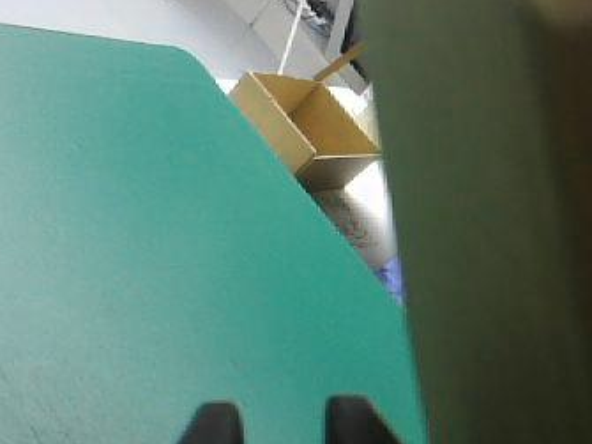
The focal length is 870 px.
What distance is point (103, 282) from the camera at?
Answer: 58.4 centimeters.
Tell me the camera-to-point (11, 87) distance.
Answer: 67.2 centimeters.
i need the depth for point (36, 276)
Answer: 54.4 centimeters.
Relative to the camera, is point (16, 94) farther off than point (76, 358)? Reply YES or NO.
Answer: YES.
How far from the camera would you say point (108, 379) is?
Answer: 52.5 centimeters.
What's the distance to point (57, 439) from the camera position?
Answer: 46.9 centimeters.
